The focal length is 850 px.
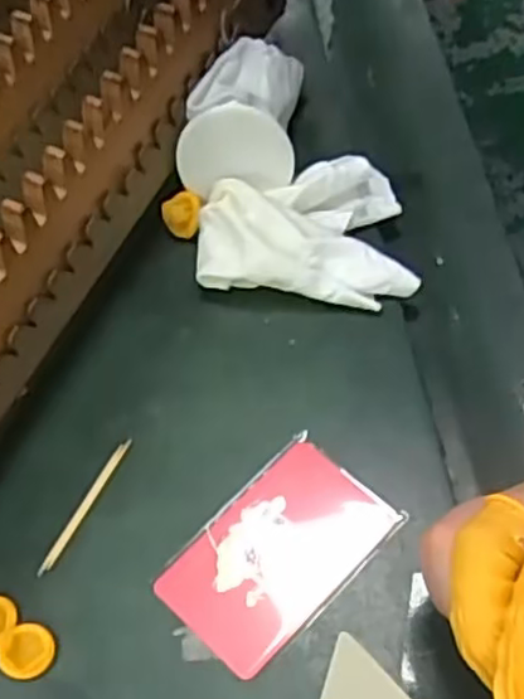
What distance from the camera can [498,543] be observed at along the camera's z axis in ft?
0.724

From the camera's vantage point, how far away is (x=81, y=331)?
38.7 cm

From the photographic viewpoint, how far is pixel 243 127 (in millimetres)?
388

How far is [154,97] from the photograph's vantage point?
0.380m

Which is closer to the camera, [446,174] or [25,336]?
[25,336]

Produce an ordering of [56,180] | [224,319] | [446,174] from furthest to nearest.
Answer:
[446,174] > [224,319] > [56,180]

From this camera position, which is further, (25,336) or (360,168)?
(360,168)

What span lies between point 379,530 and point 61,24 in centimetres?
25.8

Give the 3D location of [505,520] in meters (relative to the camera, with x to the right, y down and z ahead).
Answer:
(0.067, 0.048, 0.226)

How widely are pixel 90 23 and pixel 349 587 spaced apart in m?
0.277

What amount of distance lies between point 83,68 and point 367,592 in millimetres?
269

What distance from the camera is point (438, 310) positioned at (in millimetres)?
391

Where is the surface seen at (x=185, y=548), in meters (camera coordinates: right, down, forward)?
(-0.030, 0.080, 0.332)

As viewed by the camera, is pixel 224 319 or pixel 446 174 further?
pixel 446 174

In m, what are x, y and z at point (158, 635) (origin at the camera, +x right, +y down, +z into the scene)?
(-0.040, 0.110, 0.317)

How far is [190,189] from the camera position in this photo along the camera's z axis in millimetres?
405

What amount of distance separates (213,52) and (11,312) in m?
0.157

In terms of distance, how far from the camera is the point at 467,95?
1470mm

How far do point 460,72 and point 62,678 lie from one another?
138.7cm

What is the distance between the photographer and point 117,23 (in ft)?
1.381

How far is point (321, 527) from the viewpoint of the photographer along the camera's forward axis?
0.330 meters

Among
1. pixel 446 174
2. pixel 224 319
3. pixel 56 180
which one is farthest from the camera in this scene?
pixel 446 174

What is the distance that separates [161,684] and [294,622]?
0.054 m
